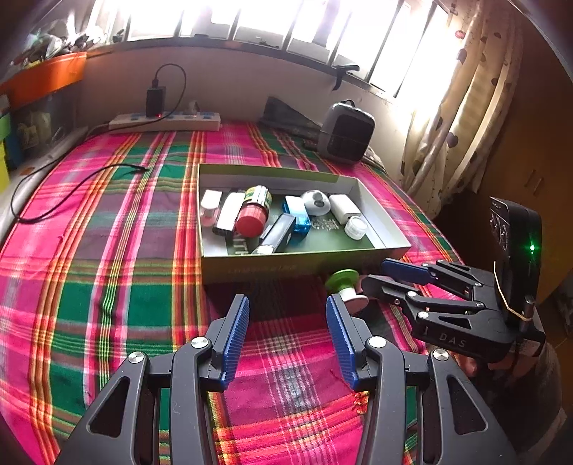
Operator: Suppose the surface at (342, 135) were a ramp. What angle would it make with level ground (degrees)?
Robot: 84
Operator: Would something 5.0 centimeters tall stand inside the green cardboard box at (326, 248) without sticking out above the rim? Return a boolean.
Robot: false
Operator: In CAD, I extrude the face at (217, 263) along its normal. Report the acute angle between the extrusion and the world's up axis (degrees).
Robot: 89
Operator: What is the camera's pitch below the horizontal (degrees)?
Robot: 40
